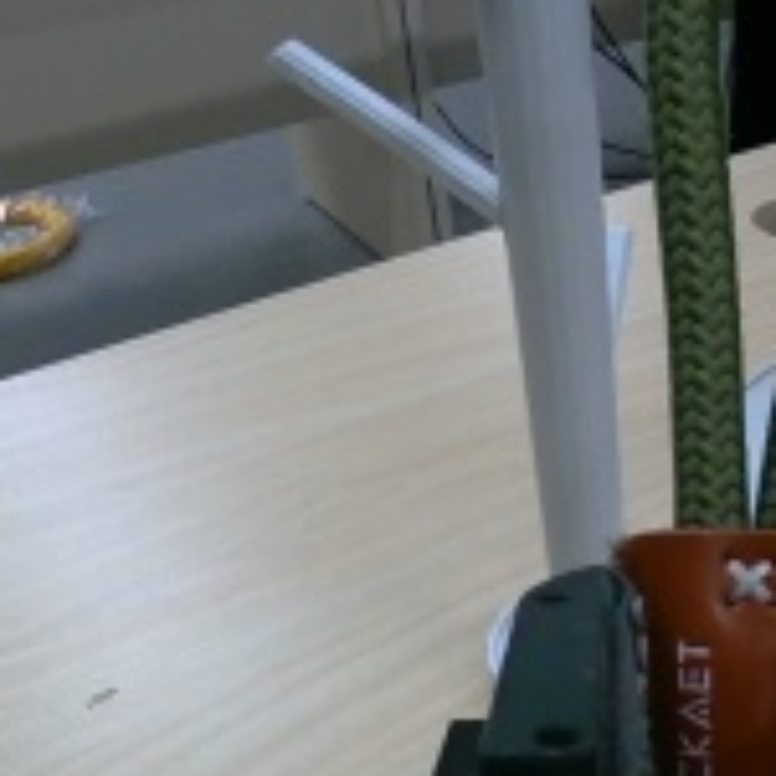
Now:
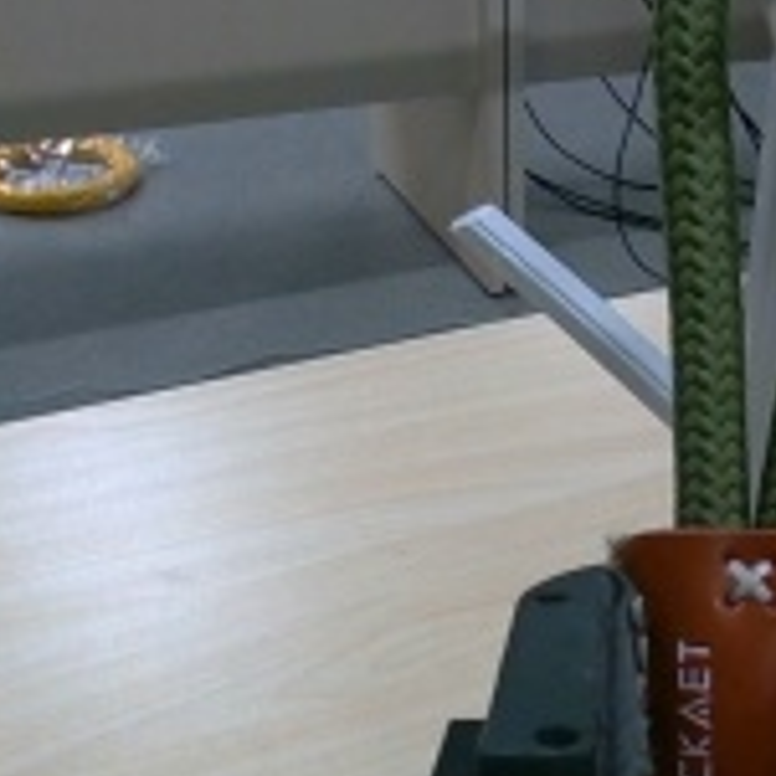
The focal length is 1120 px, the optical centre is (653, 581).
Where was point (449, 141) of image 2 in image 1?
[368, 155]
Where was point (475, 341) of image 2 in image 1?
[390, 272]
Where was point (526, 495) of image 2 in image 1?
[431, 384]
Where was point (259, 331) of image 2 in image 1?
hidden
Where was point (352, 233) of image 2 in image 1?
[286, 258]
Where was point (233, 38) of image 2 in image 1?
[143, 79]
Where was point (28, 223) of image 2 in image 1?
out of view
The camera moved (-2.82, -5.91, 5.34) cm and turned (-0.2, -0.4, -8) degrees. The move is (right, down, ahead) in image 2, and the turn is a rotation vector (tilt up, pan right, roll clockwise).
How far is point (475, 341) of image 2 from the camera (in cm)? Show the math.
Same point in image 1: (390, 272)
Lens distortion: small
With the camera's turn undone = (390, 272) rotated by (0.2, 0.4, 8) degrees = (444, 235)
Shift in y = 235 - 341 = -106 px
Pixels from centre = 235 - 581 = -346 px
Depth = (focal length * move down - pixels from centre * move ahead) / shift = (1120 * (-5.91) - (-346) * 5.34) / (-106) = (-6619.2 - (-1847.64)) / (-106) = -4771.56 / (-106) = 45.0 cm
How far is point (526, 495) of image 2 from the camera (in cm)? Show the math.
Same point in image 1: (431, 384)
Lens distortion: small
With the camera's turn undone = (431, 384) rotated by (0.2, 0.4, 8) degrees = (469, 352)
Shift in y = 352 - 495 = -143 px
Pixels from centre = 352 - 581 = -229 px
Depth = (focal length * move down - pixels from centre * move ahead) / shift = (1120 * (-5.91) - (-229) * 5.34) / (-143) = (-6619.2 - (-1222.86)) / (-143) = -5396.34 / (-143) = 37.7 cm
